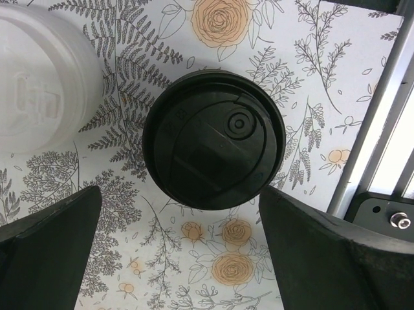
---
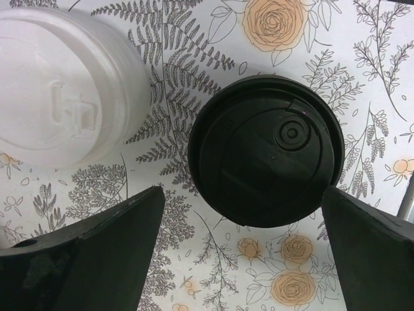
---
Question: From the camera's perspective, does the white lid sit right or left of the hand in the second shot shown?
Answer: Left

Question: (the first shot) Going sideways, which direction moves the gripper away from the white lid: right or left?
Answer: Right

